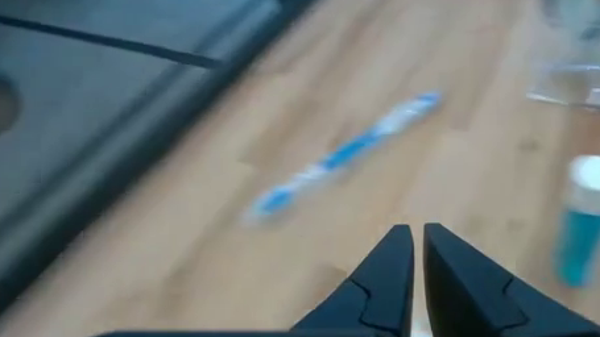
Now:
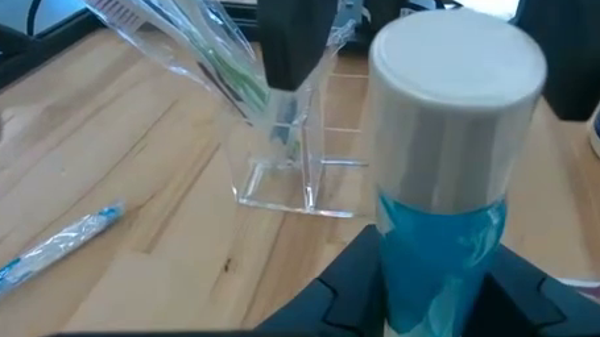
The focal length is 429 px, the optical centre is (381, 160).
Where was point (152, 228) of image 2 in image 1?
[461, 113]
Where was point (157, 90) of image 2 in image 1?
[432, 2]
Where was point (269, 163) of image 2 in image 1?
[549, 66]
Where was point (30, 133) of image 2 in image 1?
[348, 38]
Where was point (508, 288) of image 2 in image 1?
on the gripper
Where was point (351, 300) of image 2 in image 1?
on the gripper
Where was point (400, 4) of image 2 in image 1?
out of view
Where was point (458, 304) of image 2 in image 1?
on the gripper
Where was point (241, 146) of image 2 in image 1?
[519, 51]
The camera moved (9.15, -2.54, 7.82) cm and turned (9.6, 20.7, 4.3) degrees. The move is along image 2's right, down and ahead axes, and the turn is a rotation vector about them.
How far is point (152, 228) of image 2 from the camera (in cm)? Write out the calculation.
In image 1: (461, 113)
Lens distortion: small
Without the rotation = (461, 113) rotated by (-9.6, -20.7, -4.3) degrees = (303, 186)
Shift in x = 303 − 152 = 151 px
Pixels from centre = 303 − 381 = -78 px
Depth = (focal length × move right − pixels from centre × move ahead) ÷ shift = (429 × 9.15 − (-78) × 7.82) ÷ 151 = (3925.35 − (-609.96)) ÷ 151 = 4535.31 ÷ 151 = 30.0 cm
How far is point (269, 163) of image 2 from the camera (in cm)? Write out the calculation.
In image 1: (549, 66)
Lens distortion: small
Without the rotation = (549, 66) rotated by (-9.6, -20.7, -4.3) degrees = (380, 138)
Shift in x = 380 − 269 = 111 px
Pixels from centre = 380 − 381 = -1 px
Depth = (focal length × move right − pixels from centre × move ahead) ÷ shift = (429 × 9.15 − (-1) × 7.82) ÷ 111 = (3925.35 − (-7.82)) ÷ 111 = 3933.17 ÷ 111 = 35.4 cm
